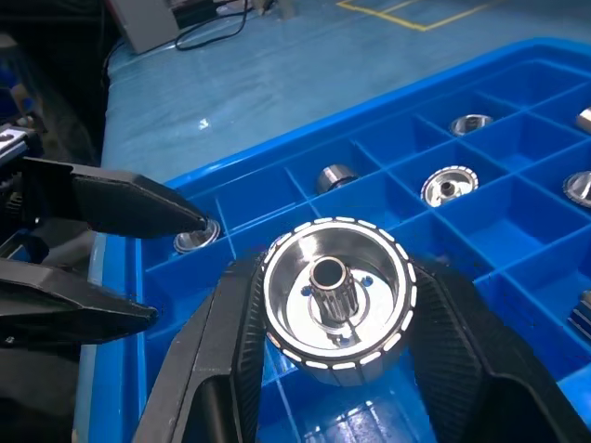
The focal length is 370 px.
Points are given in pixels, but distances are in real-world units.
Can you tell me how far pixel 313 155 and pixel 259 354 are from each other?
0.703ft

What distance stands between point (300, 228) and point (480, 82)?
27.0 centimetres

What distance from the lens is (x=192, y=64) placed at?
68.8cm

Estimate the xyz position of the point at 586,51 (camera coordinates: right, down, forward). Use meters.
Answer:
(0.209, -0.122, 0.263)

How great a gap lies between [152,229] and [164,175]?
278 mm

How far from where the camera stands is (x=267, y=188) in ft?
0.909

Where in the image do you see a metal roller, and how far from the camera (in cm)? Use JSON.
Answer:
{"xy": [337, 306], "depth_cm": 8.6}

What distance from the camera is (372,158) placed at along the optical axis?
0.861ft

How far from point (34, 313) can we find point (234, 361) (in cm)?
7.2

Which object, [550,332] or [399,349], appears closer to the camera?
[399,349]

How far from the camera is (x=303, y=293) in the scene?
9.6 centimetres

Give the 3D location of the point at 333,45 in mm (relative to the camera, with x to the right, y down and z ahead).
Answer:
(60, -282, 581)

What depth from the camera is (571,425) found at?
0.056 m

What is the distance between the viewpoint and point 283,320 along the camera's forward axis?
3.52 inches

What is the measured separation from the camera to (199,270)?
0.779ft

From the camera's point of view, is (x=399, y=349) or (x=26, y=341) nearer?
(x=399, y=349)

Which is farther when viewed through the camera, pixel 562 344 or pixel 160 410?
pixel 562 344

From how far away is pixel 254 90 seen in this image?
520mm
